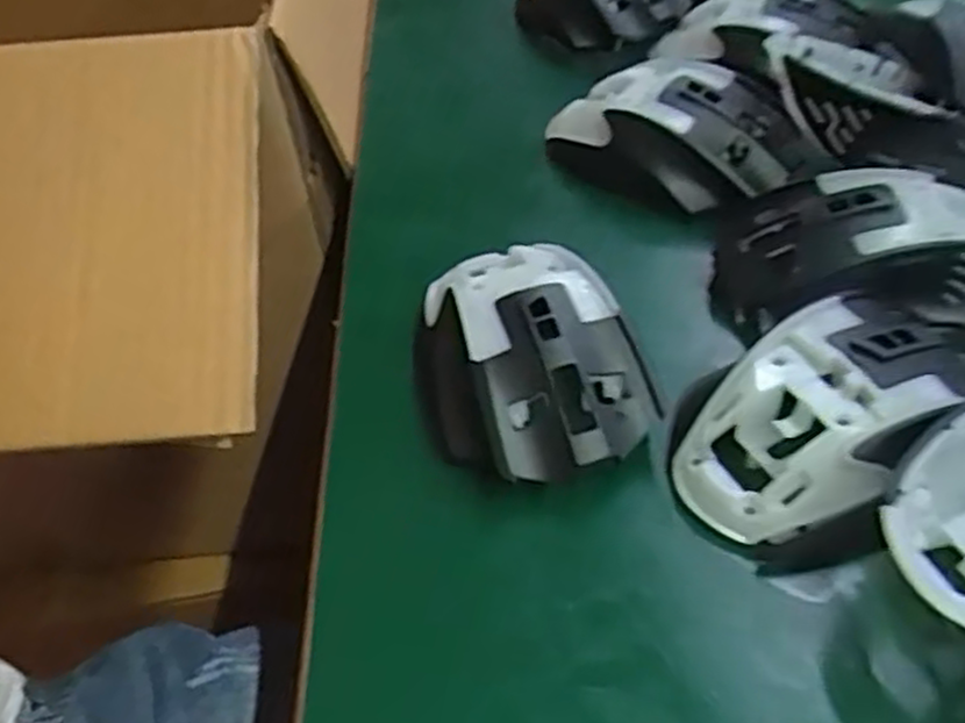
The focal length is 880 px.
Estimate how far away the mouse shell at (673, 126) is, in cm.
39.3
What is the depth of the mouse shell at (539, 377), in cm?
30.4
